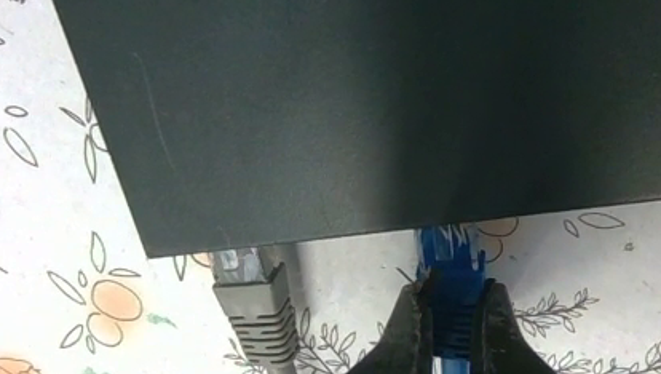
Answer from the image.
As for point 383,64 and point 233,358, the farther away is point 233,358.
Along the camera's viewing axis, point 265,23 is 11.3 cm out.
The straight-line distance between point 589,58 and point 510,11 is 1.4 cm.
